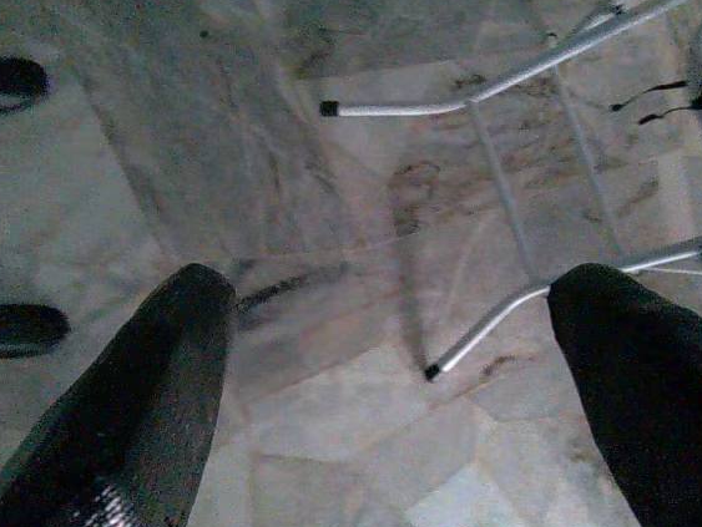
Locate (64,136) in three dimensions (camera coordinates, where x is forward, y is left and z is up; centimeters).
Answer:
(72.0, 40.7, 18.0)

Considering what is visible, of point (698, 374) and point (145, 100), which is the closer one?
point (698, 374)

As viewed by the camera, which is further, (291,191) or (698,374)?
(291,191)

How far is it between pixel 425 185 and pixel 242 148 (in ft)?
1.098

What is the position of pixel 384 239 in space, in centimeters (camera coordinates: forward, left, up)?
(88.4, -5.9, 4.1)

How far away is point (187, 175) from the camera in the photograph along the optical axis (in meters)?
0.776

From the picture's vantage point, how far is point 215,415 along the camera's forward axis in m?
0.093

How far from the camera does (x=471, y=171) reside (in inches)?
38.24

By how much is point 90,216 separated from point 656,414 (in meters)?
0.775

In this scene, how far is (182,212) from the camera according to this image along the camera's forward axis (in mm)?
767

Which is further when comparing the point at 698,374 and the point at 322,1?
the point at 322,1

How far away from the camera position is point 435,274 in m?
0.913

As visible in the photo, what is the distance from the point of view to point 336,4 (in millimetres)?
914

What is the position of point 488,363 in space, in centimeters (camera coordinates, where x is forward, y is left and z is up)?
(93.0, -25.3, -18.4)

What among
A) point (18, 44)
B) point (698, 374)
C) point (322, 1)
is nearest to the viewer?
point (698, 374)

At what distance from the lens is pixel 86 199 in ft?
2.366

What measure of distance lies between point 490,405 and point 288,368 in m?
0.386

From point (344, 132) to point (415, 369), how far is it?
0.430 m

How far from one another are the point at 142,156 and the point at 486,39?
2.355 ft

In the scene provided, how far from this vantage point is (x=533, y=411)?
0.956 metres

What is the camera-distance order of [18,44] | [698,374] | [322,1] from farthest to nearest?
[322,1] > [18,44] > [698,374]

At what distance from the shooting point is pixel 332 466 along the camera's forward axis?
803 millimetres

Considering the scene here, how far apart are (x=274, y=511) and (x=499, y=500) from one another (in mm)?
411
